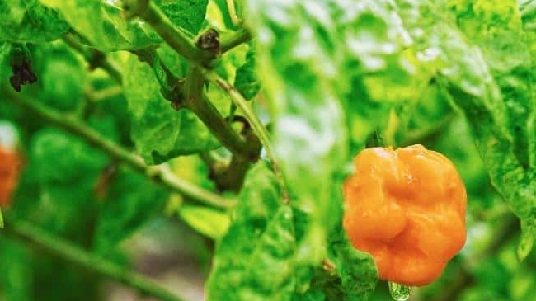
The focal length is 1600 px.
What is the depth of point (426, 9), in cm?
43.3
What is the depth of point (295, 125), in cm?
37.8
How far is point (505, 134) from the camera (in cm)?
44.0
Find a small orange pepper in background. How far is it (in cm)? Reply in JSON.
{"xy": [405, 212], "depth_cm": 49.1}
